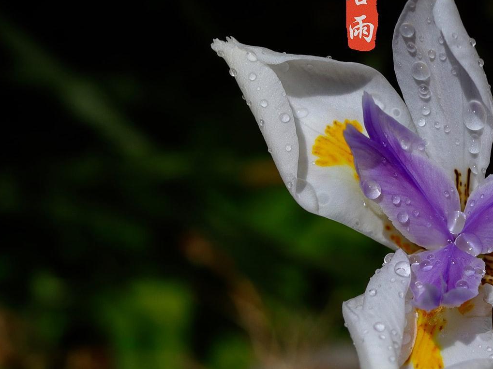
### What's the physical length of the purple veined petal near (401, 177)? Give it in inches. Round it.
1 inch

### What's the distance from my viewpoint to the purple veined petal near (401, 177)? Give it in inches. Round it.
6 inches

